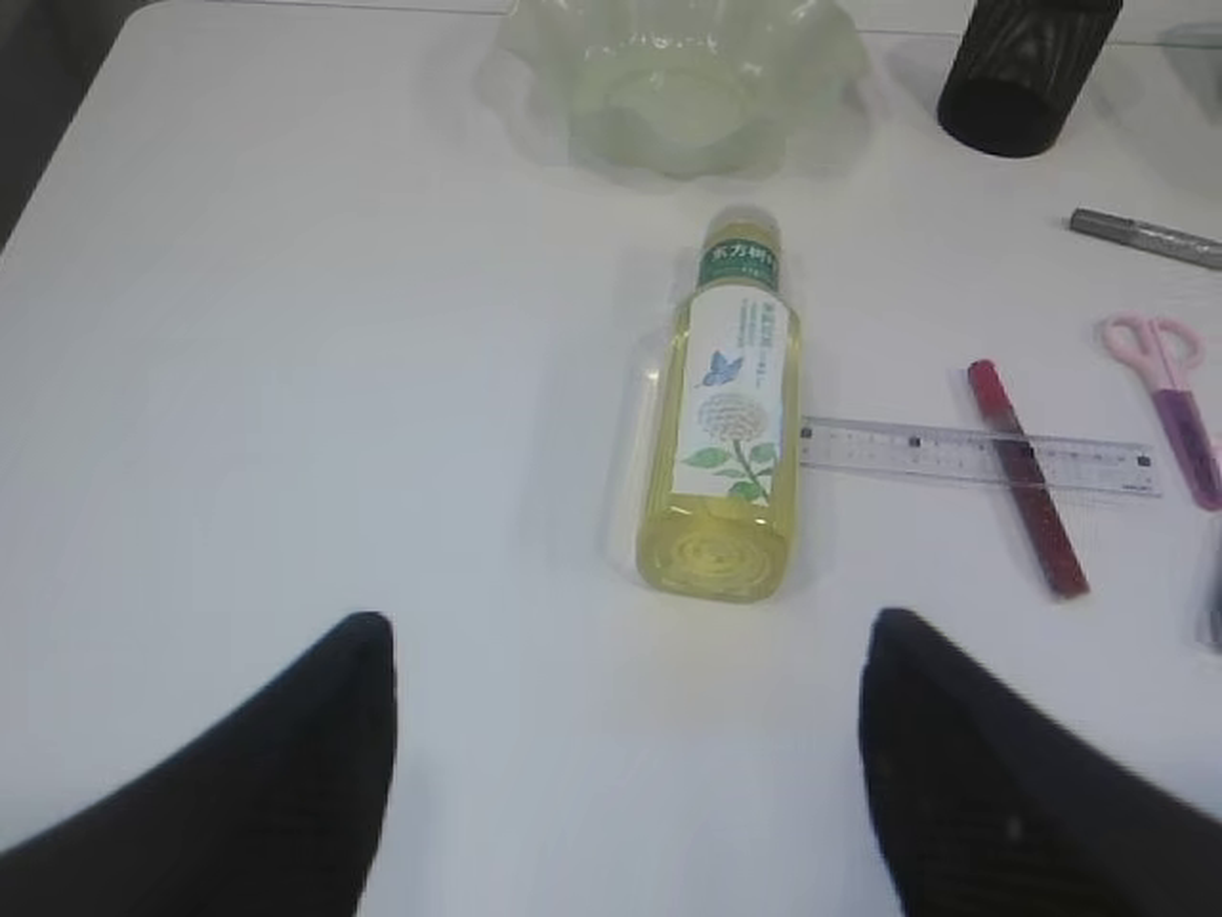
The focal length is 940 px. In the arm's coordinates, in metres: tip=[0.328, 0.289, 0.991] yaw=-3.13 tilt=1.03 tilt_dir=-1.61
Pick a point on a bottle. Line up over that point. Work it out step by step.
Bottle: at (718, 520)
Spot straight below the gripper: below the picture
Gap right in the picture ≈ 0.054 m
Gap up in the picture ≈ 0.140 m
Picture right, in the arm's axes = (cos(yaw), sin(yaw)) = (cos(-3.13), sin(-3.13)) = (-1.000, -0.012)
Picture up, in the arm's axes = (-sin(yaw), cos(yaw)) = (0.012, -1.000)
Move = gap right · picture right + gap up · picture up = 0.054 · (-1.000, -0.012) + 0.140 · (0.012, -1.000) = (-0.052, -0.141) m
Target = tip + move = (0.328, 0.289) + (-0.052, -0.141) = (0.276, 0.148) m
Length of the move = √((-0.052)² + (-0.141)²) = 0.150 m
Already lined up (within 0.02 m)? 0.150 ≥ 0.02, so no
